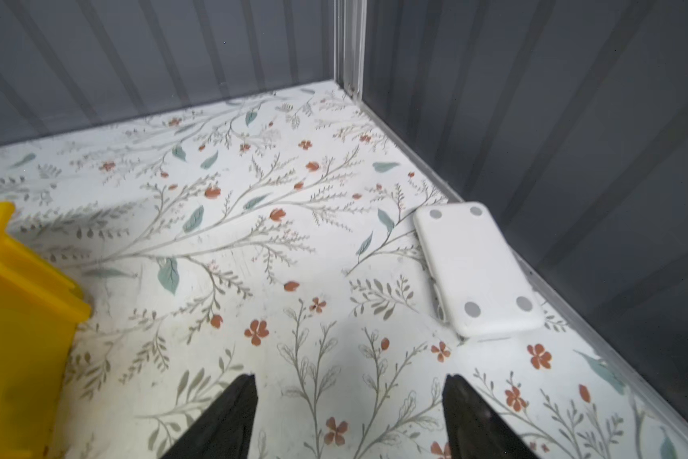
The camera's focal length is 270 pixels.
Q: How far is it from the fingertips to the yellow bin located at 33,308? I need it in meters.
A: 0.200
